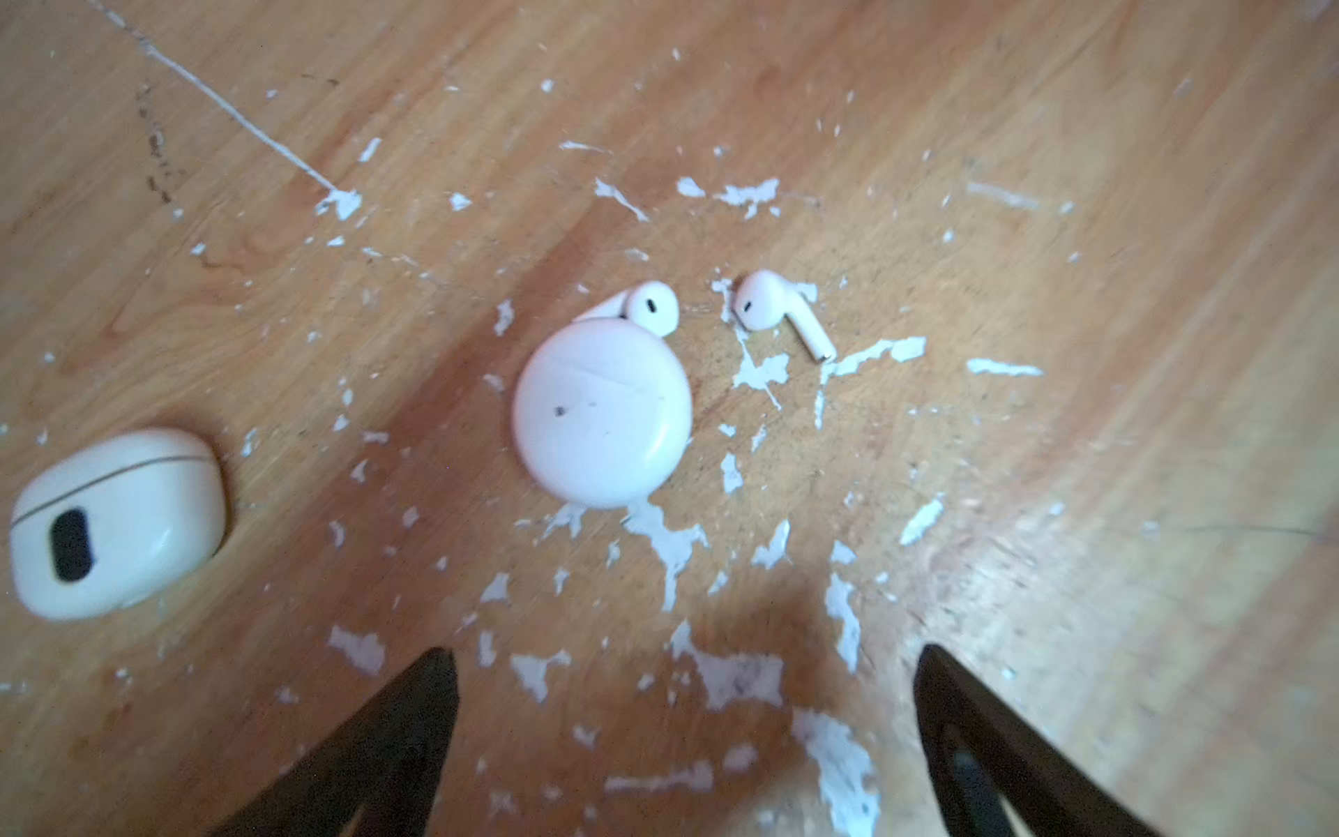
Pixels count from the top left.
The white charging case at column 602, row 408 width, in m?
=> 0.049
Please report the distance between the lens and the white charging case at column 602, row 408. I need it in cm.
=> 12.4
